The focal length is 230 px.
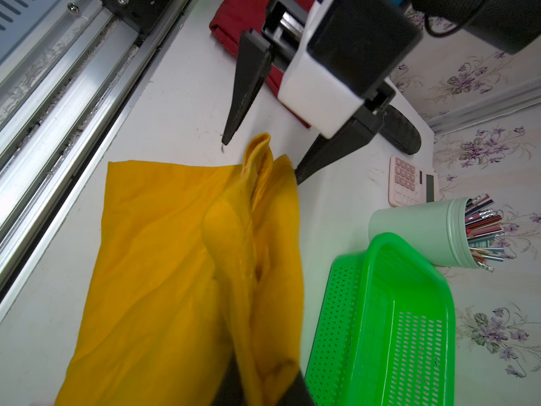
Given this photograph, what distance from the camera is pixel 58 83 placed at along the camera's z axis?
0.725 feet

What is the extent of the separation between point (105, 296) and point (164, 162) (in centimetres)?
14.6

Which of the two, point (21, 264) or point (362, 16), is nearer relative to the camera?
point (362, 16)

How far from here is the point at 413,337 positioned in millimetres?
439

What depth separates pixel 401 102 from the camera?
25.11 inches

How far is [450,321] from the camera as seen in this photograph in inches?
16.57

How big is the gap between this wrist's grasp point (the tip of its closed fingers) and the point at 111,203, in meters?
0.22

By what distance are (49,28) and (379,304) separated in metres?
0.62

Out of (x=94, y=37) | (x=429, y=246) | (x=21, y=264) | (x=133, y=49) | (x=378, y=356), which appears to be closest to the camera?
(x=21, y=264)

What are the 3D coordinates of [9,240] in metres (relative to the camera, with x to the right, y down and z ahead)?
(-0.233, 0.031, 0.189)

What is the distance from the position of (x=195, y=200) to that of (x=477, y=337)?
635 mm

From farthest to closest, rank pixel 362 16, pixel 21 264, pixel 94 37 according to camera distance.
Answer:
pixel 94 37, pixel 21 264, pixel 362 16

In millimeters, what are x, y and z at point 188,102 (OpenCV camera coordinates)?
(-111, -126, 298)

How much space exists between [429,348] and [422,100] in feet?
2.02

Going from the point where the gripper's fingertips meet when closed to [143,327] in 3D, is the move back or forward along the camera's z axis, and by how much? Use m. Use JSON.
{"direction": "forward", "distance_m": 0.106}

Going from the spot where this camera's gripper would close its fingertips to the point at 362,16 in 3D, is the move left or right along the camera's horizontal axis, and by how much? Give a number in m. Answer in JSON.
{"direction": "right", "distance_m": 0.035}

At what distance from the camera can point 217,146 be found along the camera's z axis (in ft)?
1.03

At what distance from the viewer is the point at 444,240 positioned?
0.38m

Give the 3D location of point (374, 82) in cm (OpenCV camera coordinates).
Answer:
(3.8, -4.1, 8.5)

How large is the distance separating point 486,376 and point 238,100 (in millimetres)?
669

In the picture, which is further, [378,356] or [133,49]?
[378,356]

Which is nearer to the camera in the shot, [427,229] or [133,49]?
[133,49]

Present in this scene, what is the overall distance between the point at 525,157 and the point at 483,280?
0.29 metres

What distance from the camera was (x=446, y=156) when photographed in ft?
2.33

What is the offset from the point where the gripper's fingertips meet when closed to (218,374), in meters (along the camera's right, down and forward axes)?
(-0.038, 0.083, 0.092)

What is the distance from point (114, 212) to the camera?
8.99 inches

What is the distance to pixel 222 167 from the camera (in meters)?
0.31
